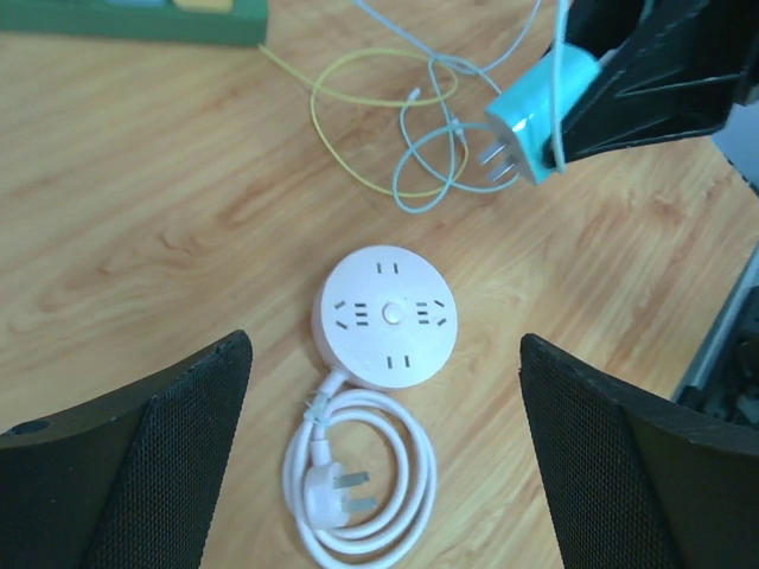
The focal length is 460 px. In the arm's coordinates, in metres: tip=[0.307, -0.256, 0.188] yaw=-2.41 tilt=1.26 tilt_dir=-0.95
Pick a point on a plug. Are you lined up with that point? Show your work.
Plug: pixel (327, 503)
Going straight down, the gripper lands at: (304, 408)
Error right in the image ≈ 0.014 m
Error up in the image ≈ -0.053 m
Image right, in the arm's axes = (cos(yaw), sin(yaw)) = (cos(-2.41), sin(-2.41)) = (-0.744, -0.668)
Image up, in the arm's axes = (-sin(yaw), cos(yaw)) = (0.668, -0.744)
Move = error right × image right + error up × image up = 0.014 × (-0.744, -0.668) + (-0.053) × (0.668, -0.744) = (-0.046, 0.030) m
New position = tip + move = (0.307, -0.256) + (-0.046, 0.030) = (0.261, -0.226) m
Length of the move = √((-0.046)² + 0.030²) = 0.055 m
Lined up (within 0.02 m)? 0.055 ≥ 0.02, so no
